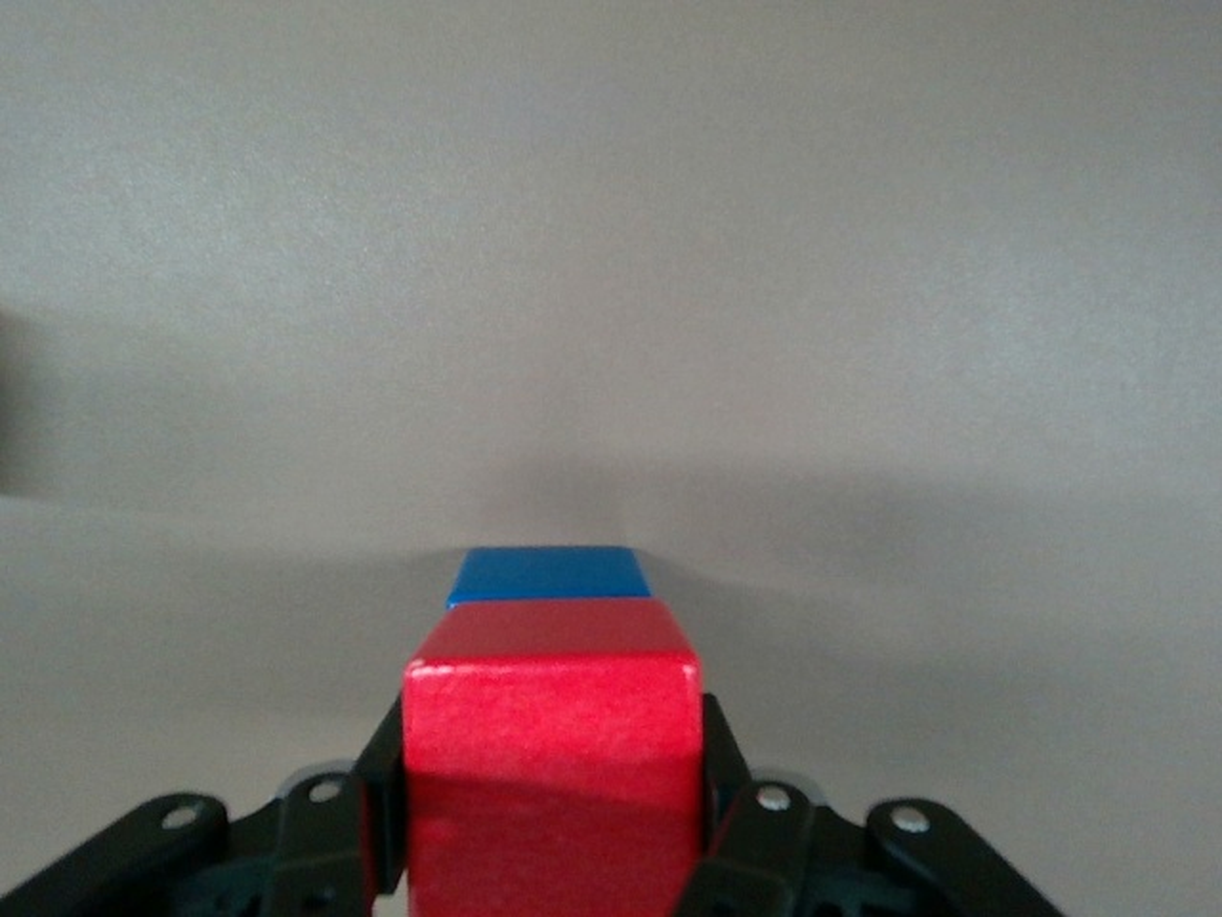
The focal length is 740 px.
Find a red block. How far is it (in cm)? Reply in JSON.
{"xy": [554, 711], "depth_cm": 13.0}
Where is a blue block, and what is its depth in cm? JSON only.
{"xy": [493, 574], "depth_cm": 19.4}
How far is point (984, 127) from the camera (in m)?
0.211
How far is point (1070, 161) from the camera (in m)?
0.215
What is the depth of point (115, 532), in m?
0.210
